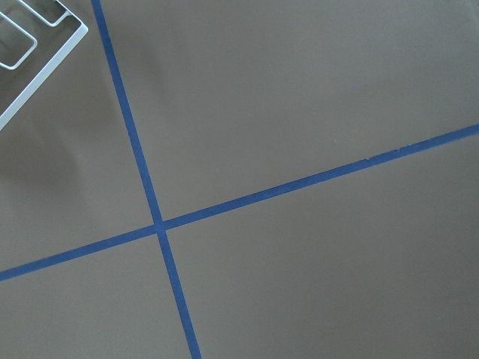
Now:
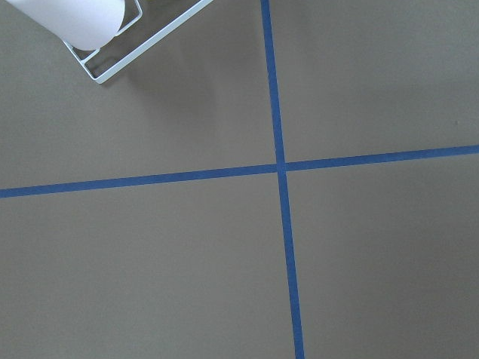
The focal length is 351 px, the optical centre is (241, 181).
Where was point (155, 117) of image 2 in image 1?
[19, 201]
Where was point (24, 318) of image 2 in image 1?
out of view
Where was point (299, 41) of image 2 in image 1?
[154, 90]
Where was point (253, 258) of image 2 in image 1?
[148, 330]
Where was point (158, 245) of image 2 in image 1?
[46, 337]
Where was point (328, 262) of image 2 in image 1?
[228, 319]
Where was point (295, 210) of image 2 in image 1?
[182, 269]
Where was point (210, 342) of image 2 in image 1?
out of view
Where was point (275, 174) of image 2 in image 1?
[155, 236]
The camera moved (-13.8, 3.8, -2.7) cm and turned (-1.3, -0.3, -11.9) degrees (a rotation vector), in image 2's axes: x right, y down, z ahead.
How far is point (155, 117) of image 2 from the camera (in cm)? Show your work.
Match in image 1: (19, 201)
Lens distortion: small
With the camera's turn undone = (19, 201) rotated by (1.3, 0.3, 11.9) degrees = (23, 147)
Shift in x = 23 - 155 = -132 px
Pixels from centre = 23 - 241 = -218 px
Depth = (focal length * move right - pixels from centre * move ahead) / shift = (351 * (-13.8) - (-218) * (-2.7)) / (-132) = (-4843.8 - 588.6) / (-132) = -5432.4 / (-132) = 41.2 cm
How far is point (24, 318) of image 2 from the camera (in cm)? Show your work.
Match in image 1: out of view, so can't triangulate
Estimated depth: about 39.9 cm
